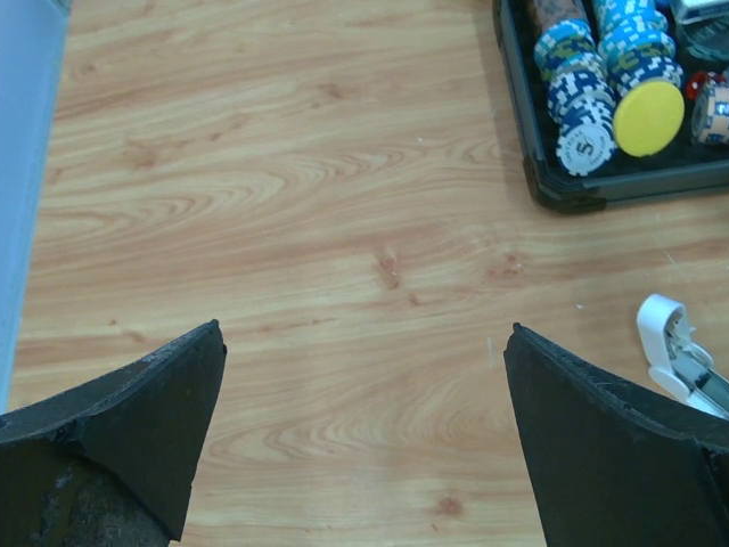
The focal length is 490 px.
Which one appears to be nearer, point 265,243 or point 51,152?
point 265,243

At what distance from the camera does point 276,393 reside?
1.182 feet

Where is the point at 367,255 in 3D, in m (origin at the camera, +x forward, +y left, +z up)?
(0.384, -0.002, 0.014)

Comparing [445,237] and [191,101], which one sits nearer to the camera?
[445,237]

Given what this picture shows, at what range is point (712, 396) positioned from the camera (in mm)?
294

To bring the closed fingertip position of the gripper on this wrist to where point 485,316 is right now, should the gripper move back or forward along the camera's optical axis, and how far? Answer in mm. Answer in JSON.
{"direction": "forward", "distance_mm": 202}

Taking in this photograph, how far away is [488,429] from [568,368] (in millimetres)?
238

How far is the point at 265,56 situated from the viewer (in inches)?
18.60

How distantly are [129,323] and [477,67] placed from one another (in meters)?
0.364

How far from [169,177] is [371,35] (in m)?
0.227

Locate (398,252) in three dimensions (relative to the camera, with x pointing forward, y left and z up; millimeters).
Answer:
(380, -26, 16)

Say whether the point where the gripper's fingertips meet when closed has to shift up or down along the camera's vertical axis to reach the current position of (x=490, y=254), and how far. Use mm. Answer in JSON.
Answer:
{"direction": "up", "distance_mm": 33}

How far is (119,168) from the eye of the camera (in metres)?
0.459

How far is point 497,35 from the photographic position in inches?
16.64

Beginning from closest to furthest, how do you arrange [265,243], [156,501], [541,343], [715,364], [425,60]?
[156,501] < [541,343] < [715,364] < [265,243] < [425,60]

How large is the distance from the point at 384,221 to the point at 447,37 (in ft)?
0.616

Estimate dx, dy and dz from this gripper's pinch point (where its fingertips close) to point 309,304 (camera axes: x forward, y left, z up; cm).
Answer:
(23.0, 4.2, -0.5)

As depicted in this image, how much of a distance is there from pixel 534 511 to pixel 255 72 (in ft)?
1.417

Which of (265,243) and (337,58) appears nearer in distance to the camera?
(265,243)

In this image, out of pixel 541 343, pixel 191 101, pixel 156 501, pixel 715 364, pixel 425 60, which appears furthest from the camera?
pixel 191 101

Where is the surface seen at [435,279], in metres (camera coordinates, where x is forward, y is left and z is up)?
(0.368, -0.053, -0.005)

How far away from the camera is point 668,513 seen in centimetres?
6.9

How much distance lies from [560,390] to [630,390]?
1.5cm

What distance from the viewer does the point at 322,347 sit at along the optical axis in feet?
1.200

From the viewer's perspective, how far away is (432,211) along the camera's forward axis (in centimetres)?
38.7

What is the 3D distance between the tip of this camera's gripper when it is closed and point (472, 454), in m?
0.213

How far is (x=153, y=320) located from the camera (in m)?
0.399
